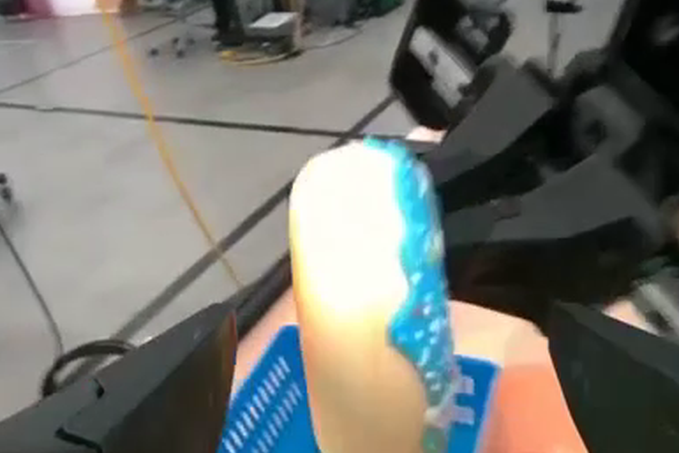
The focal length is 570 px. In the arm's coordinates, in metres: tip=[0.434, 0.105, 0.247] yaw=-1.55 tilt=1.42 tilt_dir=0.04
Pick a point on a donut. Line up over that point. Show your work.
Donut: at (371, 332)
Going straight down, the gripper lands at: (392, 322)
Gap right in the image: about -0.004 m
Gap up in the image: about -0.007 m
Image right, in the arm's axes = (cos(yaw), sin(yaw)) = (cos(-1.55), sin(-1.55)) = (0.021, -1.000)
Image up, in the arm's axes = (-sin(yaw), cos(yaw)) = (1.000, 0.021)
Move = gap right * image right + gap up * image up = -0.004 * (0.021, -1.000) + (-0.007) * (1.000, 0.021) = (-0.007, 0.004) m
Target = tip + move = (0.434, 0.105) + (-0.007, 0.004) = (0.427, 0.109) m
Length of the move = sqrt((-0.007)^2 + 0.004^2) = 0.008 m
Lined up already (within 0.02 m)? 0.008 < 0.02, so yes
